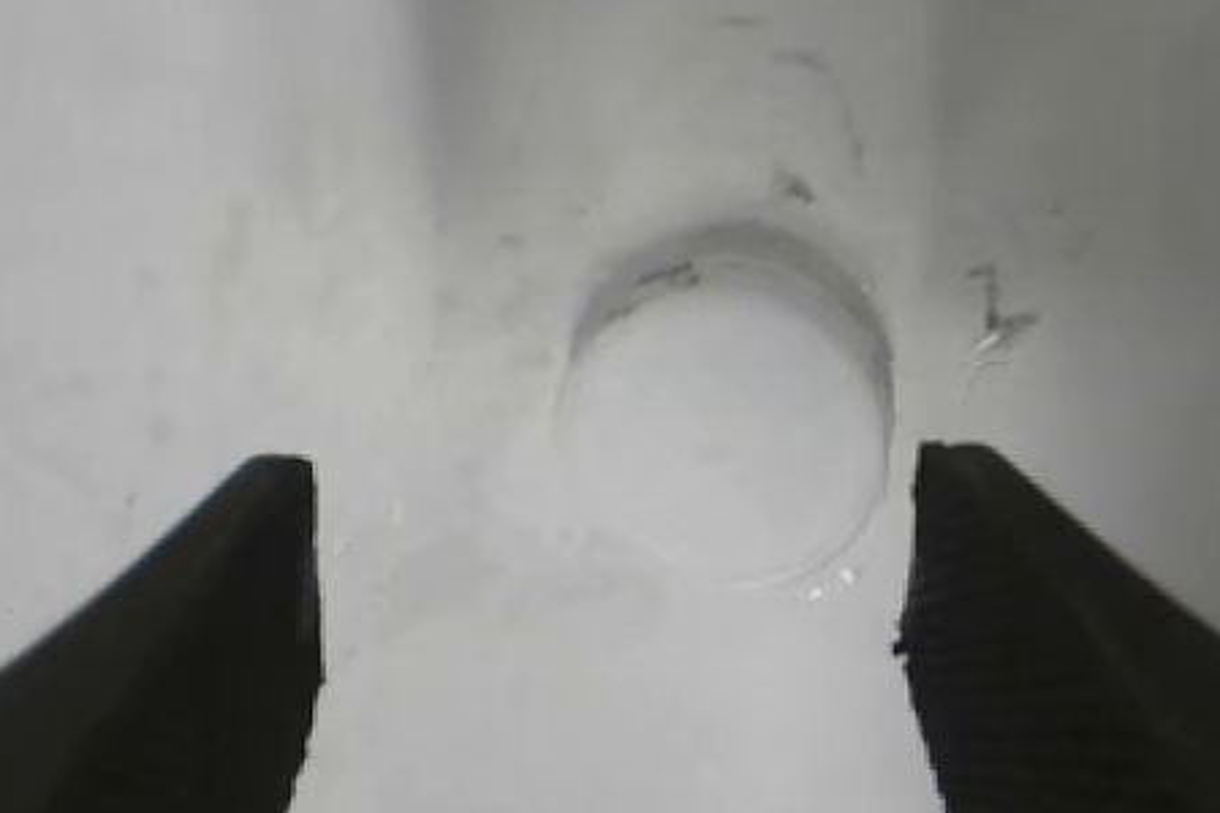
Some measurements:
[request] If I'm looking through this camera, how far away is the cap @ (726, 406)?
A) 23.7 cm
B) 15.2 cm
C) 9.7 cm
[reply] B)
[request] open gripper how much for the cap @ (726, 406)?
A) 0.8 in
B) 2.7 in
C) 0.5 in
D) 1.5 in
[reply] D)
